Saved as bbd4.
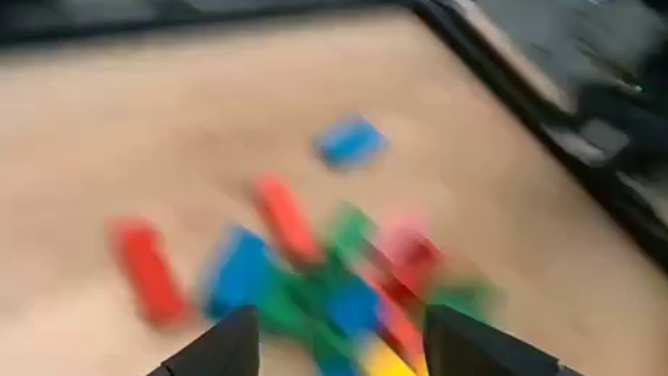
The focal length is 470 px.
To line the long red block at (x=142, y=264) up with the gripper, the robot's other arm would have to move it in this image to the right.
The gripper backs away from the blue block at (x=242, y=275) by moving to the right.
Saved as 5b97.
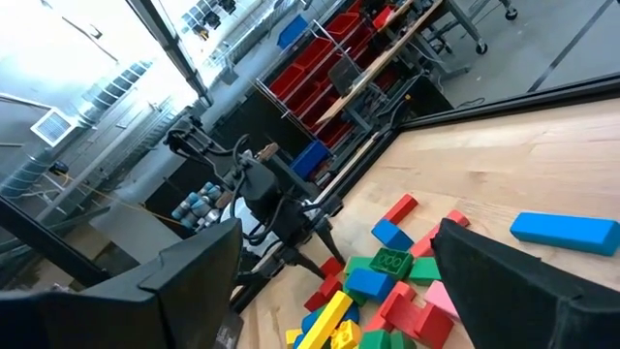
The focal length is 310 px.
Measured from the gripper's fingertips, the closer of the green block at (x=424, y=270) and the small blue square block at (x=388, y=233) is the green block.
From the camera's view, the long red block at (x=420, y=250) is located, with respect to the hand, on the right.
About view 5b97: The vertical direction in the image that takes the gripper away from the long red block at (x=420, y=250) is up.
